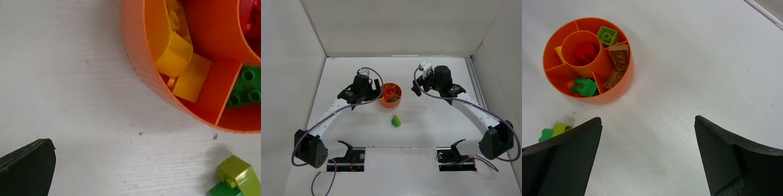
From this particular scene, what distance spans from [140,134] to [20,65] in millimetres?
108

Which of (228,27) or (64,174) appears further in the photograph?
(64,174)

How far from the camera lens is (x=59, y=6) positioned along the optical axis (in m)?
0.271

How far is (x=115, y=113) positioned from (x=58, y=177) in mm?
69

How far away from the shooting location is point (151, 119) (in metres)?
0.300

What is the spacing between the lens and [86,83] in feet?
0.930

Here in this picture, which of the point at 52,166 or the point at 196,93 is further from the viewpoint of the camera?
the point at 196,93

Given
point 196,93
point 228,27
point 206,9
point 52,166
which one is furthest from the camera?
point 196,93

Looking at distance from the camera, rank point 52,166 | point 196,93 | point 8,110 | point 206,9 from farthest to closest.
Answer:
1. point 8,110
2. point 196,93
3. point 206,9
4. point 52,166

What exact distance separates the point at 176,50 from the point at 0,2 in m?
0.134

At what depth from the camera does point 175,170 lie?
0.312 meters

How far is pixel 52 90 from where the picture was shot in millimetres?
279

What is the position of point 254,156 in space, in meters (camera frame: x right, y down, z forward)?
(0.120, 0.057, 0.329)

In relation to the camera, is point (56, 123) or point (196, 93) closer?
point (196, 93)

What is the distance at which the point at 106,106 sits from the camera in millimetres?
290

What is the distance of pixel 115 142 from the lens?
296 millimetres

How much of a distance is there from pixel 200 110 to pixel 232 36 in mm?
59

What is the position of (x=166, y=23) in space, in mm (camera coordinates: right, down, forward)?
(22, -44, 211)

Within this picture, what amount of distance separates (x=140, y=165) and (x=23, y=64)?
124 millimetres

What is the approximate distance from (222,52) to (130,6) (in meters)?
0.064

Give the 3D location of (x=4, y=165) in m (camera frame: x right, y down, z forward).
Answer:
(-0.039, 0.021, 0.114)

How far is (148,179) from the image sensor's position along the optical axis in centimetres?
30.8

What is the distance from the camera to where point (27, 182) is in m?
0.128
